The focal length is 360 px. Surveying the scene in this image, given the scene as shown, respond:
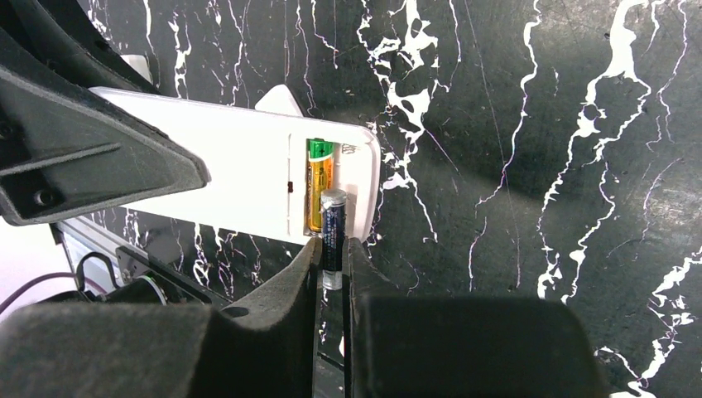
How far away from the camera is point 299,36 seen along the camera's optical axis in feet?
0.792

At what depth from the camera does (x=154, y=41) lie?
0.325m

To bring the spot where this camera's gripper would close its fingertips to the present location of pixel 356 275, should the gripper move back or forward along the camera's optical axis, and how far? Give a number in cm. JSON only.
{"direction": "back", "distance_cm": 4.9}

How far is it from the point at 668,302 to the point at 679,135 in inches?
3.30

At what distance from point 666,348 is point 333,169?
19.8cm

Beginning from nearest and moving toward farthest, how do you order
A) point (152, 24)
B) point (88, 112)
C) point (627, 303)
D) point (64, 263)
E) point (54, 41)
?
1. point (88, 112)
2. point (54, 41)
3. point (627, 303)
4. point (152, 24)
5. point (64, 263)

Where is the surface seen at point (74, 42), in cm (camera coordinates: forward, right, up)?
(15.6, -12.1, 7.0)

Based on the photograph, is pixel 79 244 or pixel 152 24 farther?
pixel 79 244

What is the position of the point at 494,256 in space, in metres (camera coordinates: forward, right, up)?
(0.219, 0.087, -0.033)

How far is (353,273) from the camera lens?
102 mm

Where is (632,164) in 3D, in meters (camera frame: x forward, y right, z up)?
(0.168, 0.133, 0.018)

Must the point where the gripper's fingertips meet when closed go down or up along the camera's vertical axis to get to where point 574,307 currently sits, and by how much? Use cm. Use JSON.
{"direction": "down", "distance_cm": 4.2}

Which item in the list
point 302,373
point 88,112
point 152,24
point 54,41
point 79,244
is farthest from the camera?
point 79,244

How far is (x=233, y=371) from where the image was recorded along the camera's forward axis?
49mm

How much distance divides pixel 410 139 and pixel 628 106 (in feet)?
0.358

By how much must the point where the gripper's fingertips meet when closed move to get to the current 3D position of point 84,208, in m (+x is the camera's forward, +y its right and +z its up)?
(0.001, -0.105, 0.015)

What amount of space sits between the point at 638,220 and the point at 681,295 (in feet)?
0.140

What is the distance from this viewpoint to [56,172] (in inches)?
5.89

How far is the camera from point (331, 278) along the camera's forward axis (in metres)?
0.147

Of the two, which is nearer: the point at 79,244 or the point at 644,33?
the point at 644,33

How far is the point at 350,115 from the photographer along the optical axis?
0.789ft

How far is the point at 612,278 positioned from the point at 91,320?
0.227 metres

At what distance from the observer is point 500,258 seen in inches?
8.56

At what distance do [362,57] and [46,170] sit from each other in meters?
0.171

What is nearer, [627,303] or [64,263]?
[627,303]

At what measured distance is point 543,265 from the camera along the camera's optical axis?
0.673 feet

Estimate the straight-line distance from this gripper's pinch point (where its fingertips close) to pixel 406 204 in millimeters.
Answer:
102
